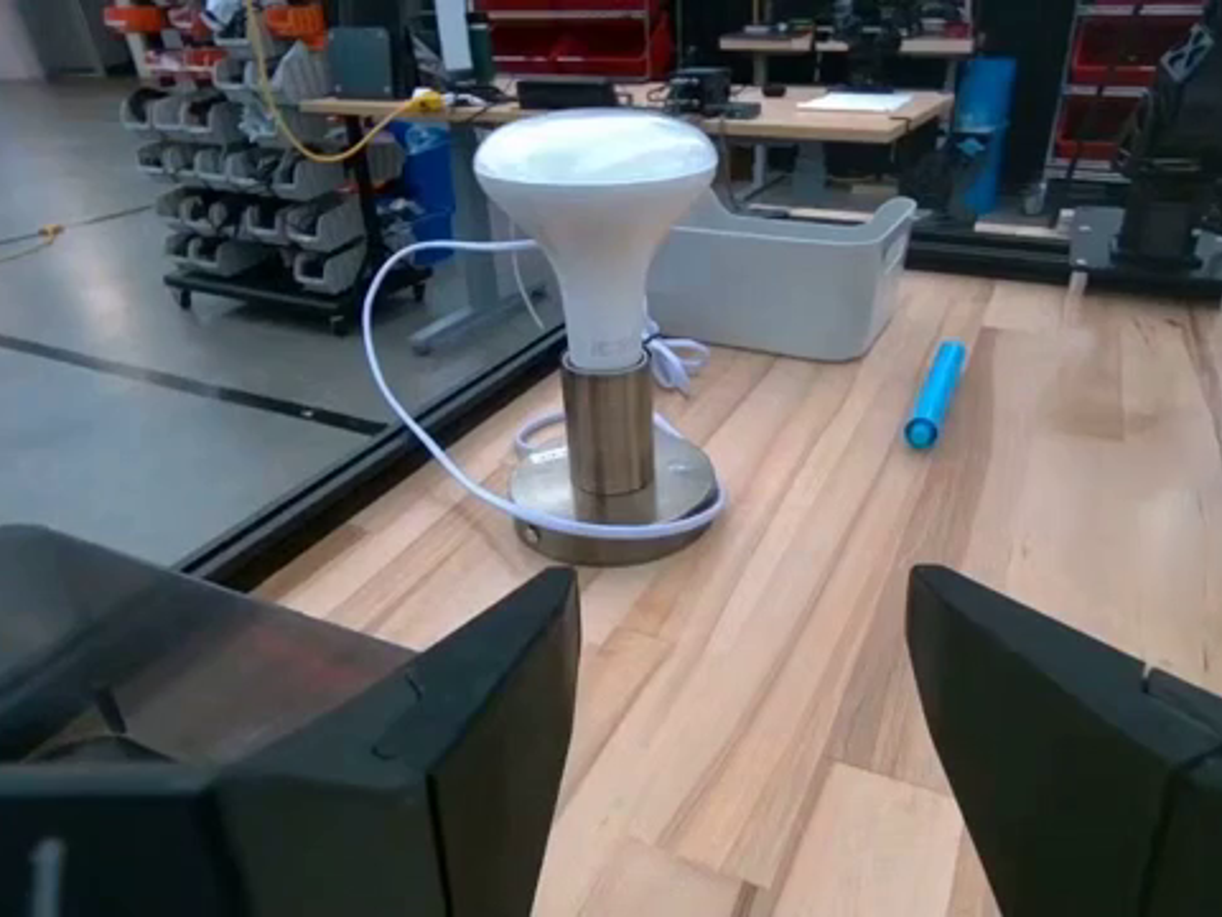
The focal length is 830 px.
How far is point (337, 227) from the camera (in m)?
2.99
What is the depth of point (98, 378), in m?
2.76
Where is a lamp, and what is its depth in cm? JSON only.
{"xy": [594, 177], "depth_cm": 29.2}
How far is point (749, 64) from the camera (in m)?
4.66
